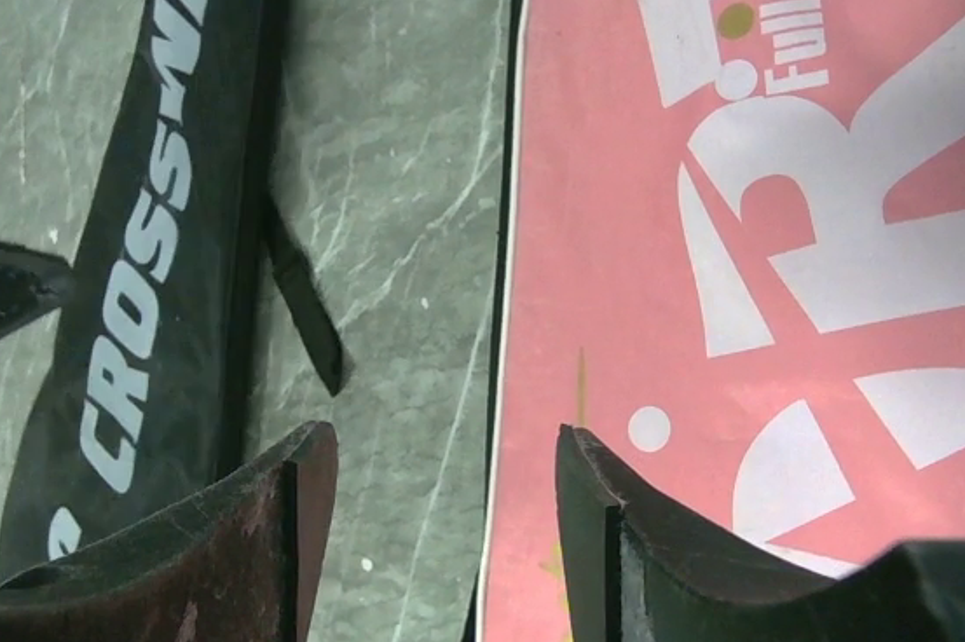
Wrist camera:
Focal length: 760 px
[INFO] jaw tip to the black cover seen at (136, 426) distance (millimeters): 348
